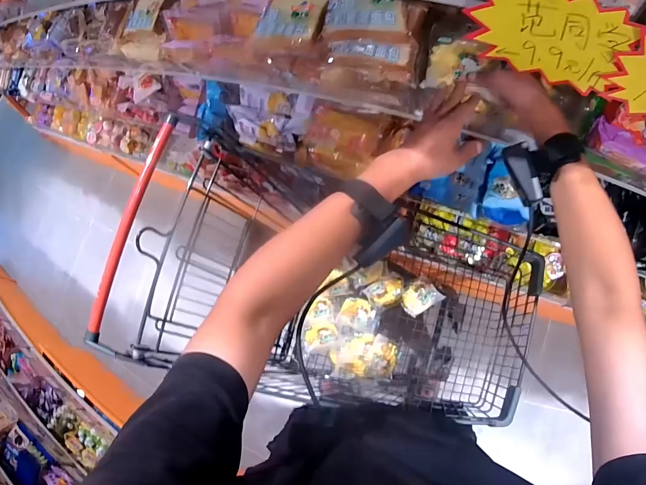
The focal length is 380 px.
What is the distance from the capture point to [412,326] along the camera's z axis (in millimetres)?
1548

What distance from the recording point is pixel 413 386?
4.540ft

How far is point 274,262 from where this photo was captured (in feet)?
1.12

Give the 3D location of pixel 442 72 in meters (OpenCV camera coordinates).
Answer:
(0.163, -0.234, 0.462)

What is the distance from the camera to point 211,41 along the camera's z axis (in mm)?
579

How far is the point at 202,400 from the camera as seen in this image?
23.3 cm

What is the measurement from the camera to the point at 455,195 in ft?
2.23

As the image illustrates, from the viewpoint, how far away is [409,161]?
39.8 cm

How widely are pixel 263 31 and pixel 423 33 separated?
23.4 cm

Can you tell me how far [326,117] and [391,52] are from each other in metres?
0.32

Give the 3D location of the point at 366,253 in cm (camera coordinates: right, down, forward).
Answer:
(4.8, 1.2, 41.1)

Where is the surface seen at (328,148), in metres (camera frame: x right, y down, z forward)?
(0.009, -0.196, 0.769)

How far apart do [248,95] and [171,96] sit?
0.30m

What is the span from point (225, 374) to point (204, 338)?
0.133ft

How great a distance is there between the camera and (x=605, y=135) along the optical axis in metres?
0.39

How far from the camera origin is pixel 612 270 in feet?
0.86
